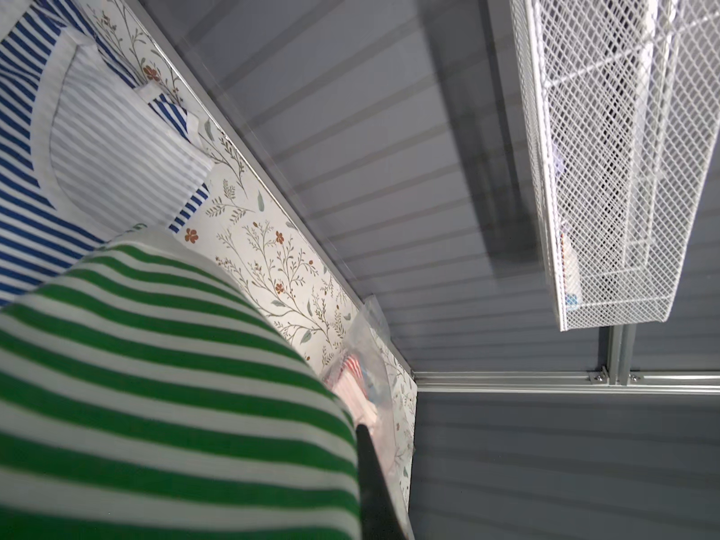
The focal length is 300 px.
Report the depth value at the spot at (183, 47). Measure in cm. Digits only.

38.0

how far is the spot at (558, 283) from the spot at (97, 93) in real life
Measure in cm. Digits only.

51.1

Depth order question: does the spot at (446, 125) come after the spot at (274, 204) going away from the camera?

No.

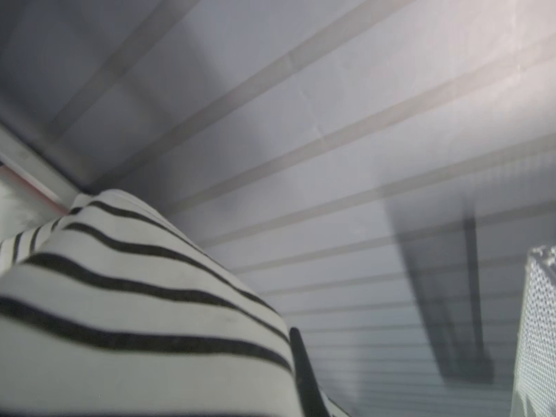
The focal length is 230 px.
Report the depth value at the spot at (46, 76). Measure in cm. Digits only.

18.5

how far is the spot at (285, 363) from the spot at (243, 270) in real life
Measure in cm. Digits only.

23.9

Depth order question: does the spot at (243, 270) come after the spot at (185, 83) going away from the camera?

Yes.

